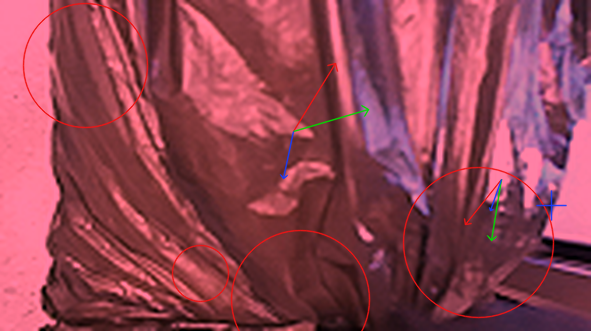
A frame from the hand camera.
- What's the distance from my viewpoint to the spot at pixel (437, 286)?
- 13.9 centimetres
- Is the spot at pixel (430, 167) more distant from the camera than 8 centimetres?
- Yes
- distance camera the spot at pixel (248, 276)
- 14.0 centimetres
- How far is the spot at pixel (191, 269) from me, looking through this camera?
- 14.4 centimetres
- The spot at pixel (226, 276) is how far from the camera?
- 14.3 centimetres
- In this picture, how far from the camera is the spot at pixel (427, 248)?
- 13.2 centimetres
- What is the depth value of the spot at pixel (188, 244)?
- 14.3 centimetres
